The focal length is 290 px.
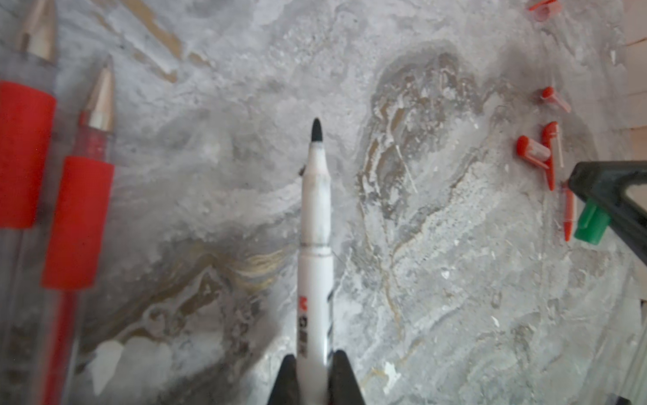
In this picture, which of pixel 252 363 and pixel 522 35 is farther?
pixel 522 35

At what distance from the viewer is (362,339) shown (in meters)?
0.130

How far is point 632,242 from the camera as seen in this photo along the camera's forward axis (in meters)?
0.158

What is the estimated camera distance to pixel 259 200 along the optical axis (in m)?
0.101

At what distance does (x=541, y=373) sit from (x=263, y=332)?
0.840 ft

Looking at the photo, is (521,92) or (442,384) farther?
(521,92)

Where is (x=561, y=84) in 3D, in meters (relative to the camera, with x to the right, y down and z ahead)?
(0.207, -0.097, 0.261)

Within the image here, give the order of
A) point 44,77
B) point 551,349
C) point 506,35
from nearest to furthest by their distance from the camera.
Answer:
point 44,77
point 506,35
point 551,349

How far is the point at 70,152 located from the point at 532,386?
0.313 m

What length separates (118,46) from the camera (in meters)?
0.077

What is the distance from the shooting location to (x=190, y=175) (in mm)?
88

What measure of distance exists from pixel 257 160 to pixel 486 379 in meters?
0.198

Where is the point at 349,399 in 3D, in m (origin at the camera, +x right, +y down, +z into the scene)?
(0.006, 0.046, 0.073)

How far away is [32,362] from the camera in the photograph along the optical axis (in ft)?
0.222

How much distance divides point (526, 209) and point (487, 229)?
2.32 inches

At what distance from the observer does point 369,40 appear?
130 millimetres

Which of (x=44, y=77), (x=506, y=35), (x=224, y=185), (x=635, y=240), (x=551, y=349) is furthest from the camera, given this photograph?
(x=551, y=349)

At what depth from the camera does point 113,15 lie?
0.076 meters

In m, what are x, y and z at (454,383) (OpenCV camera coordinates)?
(0.075, 0.097, 0.172)

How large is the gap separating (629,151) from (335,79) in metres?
0.496

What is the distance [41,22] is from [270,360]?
0.110 metres

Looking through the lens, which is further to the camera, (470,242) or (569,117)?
(569,117)

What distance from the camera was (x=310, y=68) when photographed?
0.369 ft
